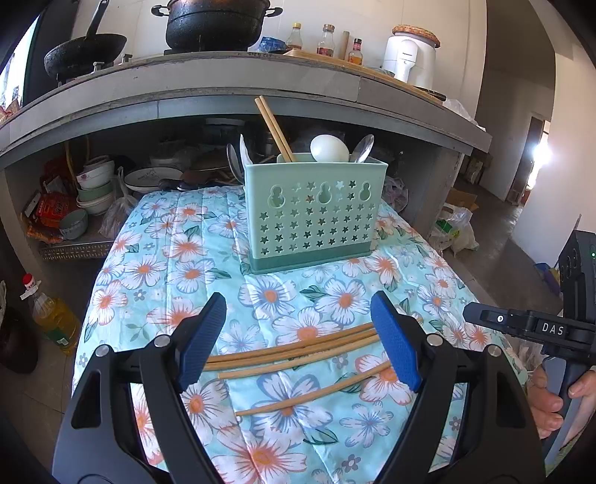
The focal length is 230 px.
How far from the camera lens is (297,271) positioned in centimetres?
29.5

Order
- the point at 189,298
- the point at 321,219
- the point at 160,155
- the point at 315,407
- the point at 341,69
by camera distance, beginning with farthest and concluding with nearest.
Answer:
the point at 160,155 > the point at 341,69 > the point at 321,219 > the point at 189,298 > the point at 315,407

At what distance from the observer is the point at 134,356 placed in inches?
2.37

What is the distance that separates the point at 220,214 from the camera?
1.270ft

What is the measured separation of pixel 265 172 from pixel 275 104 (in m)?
0.242

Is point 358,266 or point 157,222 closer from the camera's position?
point 358,266

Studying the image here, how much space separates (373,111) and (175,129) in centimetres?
70.4

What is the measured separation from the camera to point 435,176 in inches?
25.27

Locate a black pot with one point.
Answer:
(212, 22)

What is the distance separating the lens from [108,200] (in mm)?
526

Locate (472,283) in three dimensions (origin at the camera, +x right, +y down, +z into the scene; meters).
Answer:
(1.073, 0.292, 1.105)

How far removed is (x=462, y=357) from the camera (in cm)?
6.2

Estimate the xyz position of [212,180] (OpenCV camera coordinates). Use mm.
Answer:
(-260, -169, 632)

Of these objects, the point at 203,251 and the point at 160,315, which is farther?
the point at 203,251

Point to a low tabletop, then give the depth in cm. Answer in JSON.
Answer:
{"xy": [148, 260], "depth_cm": 26.7}

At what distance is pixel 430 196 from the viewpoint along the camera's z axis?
0.691m

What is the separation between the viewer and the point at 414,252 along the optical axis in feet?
1.221

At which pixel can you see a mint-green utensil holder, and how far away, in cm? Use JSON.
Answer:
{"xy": [315, 220], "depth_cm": 28.8}

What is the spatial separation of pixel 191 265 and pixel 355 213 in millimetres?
233

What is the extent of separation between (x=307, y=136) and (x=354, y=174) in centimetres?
45.0
